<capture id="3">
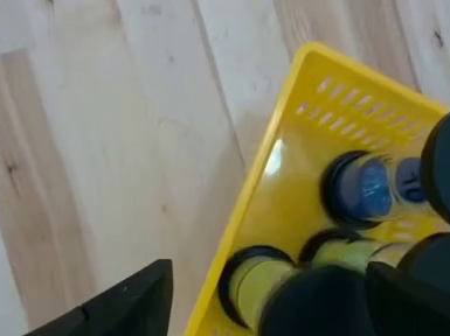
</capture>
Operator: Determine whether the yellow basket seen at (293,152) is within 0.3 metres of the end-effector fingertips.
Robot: Yes
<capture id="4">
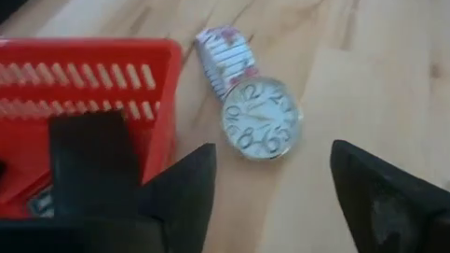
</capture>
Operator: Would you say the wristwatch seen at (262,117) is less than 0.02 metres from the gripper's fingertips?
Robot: No
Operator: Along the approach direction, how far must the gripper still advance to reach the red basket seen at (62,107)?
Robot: Approx. 0.046 metres
